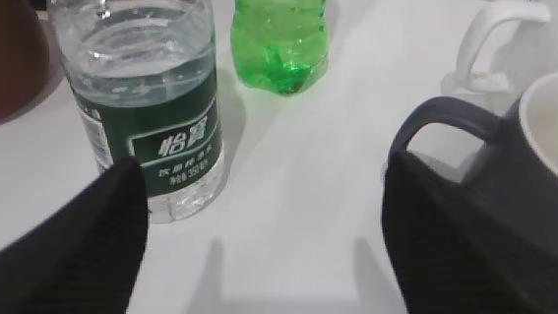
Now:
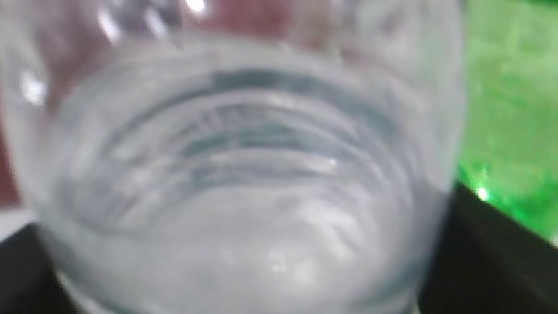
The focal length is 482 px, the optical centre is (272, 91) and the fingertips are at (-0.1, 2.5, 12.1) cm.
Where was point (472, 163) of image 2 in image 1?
[267, 46]
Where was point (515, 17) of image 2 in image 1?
out of view
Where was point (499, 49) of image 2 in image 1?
out of view
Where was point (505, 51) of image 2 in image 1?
out of view
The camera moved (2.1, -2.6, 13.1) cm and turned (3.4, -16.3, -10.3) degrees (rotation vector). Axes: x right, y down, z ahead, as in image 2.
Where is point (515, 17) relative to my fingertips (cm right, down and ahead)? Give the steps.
Match in image 1: out of view, so can't triangulate
Depth ≈ 10.6 cm
Right of the camera = (x − centre x) × depth ÷ focal length = (515 − 272) × 10.6 ÷ 482 = 5.3 cm
Down from the camera = (y − centre y) × depth ÷ focal length = (17 − 91) × 10.6 ÷ 482 = -1.6 cm
From the fingertips = (right, down, depth) − fingertips = (5.3, -1.6, 10.6) − (-0.1, 2.5, 12.1) = (5.4, -4.1, -1.5) cm
Would closing now pinch that exact spot? no
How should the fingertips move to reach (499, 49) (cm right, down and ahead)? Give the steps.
Match in image 1: out of view, so can't triangulate
Depth ≈ 11.4 cm
Right of the camera = (x − centre x) × depth ÷ focal length = (499 − 272) × 11.4 ÷ 482 = 5.4 cm
Down from the camera = (y − centre y) × depth ÷ focal length = (49 − 91) × 11.4 ÷ 482 = -1.0 cm
From the fingertips = (right, down, depth) − fingertips = (5.4, -1.0, 11.4) − (-0.1, 2.5, 12.1) = (5.5, -3.5, -0.7) cm
Would closing now pinch that exact spot? no
